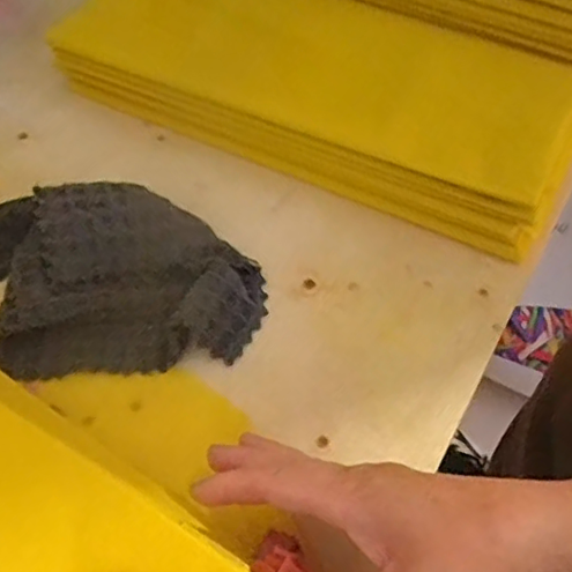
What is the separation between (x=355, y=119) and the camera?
16.95 inches

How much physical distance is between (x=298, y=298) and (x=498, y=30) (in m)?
0.227

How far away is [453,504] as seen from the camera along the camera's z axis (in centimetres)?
26.3

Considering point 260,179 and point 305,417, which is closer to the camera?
point 305,417

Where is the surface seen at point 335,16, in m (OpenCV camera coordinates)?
(0.035, -0.191, 0.474)

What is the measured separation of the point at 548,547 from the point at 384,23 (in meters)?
0.354

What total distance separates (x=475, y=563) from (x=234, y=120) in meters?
0.323

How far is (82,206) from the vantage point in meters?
0.424

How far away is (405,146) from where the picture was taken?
416mm

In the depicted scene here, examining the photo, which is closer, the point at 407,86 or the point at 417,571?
the point at 417,571

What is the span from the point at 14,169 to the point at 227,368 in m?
0.235

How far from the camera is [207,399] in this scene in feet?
1.270

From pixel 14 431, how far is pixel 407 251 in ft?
0.827

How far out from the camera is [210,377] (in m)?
0.391

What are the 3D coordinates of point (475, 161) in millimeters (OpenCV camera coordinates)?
(117, -77, 413)

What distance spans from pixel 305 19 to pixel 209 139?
4.33 inches

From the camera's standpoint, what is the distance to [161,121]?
499 mm

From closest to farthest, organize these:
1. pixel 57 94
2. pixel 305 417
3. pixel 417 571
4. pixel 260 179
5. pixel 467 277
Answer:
pixel 417 571, pixel 305 417, pixel 467 277, pixel 260 179, pixel 57 94

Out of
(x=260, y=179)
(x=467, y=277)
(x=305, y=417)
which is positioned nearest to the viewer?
(x=305, y=417)

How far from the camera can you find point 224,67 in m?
0.472

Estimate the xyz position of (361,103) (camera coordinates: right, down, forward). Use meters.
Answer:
(0.049, -0.119, 0.435)

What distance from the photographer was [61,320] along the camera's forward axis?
40.6cm
